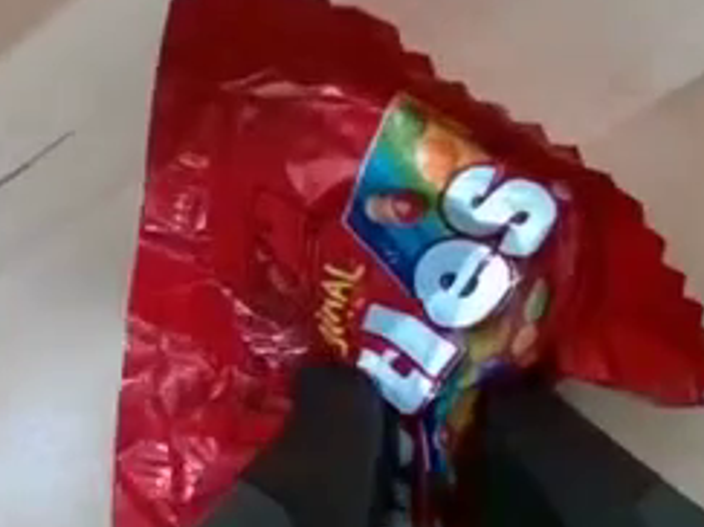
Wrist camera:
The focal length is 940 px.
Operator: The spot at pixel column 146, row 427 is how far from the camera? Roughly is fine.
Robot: around 99 mm
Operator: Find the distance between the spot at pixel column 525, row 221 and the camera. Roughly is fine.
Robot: around 87 mm
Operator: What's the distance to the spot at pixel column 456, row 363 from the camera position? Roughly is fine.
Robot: around 91 mm
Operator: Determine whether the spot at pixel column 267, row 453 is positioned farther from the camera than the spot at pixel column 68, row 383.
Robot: no
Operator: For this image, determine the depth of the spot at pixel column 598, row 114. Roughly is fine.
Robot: around 95 mm
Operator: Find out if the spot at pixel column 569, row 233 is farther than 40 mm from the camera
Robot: yes
